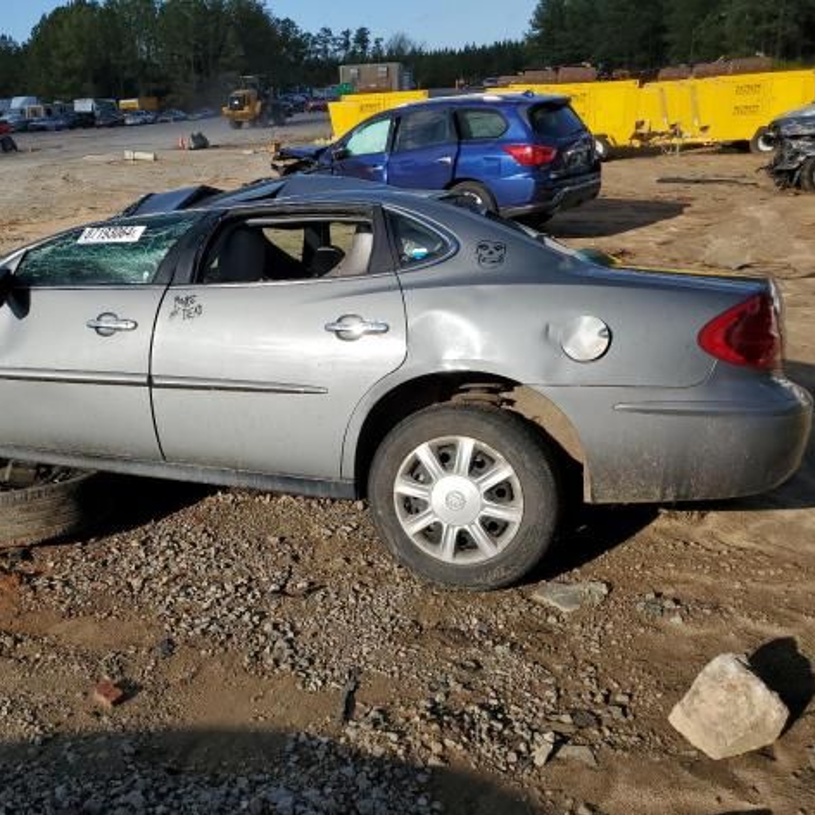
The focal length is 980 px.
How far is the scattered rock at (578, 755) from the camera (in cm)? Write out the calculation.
Edge pixels: (555, 755), (597, 765)
True size: about 12.7 cm
Size in the image = sqrt((597 - 555)^2 + (765 - 755)^2) = 43 px
Distance from the camera = focal length * true size / size in the image = 980 * 12.7 / 43 = 289.4 cm
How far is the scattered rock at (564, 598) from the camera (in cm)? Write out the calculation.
Edge pixels: (529, 597), (607, 596)
True size: about 29.7 cm
Size in the image = sqrt((607 - 529)^2 + (597 - 596)^2) = 78 px
Distance from the camera = focal length * true size / size in the image = 980 * 29.7 / 78 = 373.2 cm
